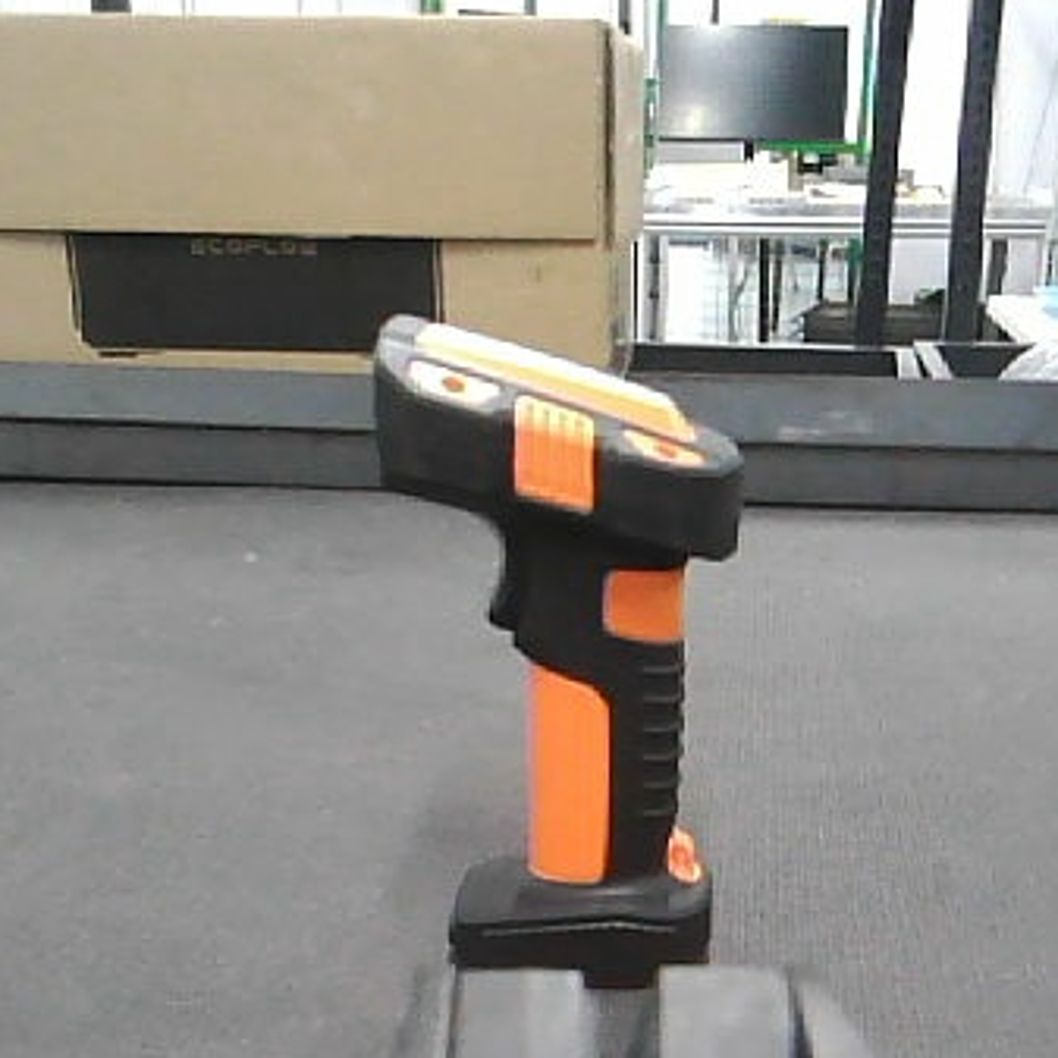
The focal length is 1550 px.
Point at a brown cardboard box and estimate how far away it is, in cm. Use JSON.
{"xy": [189, 193], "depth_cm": 102.4}
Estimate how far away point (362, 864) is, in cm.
53.1
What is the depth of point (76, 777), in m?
0.601
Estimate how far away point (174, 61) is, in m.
0.996
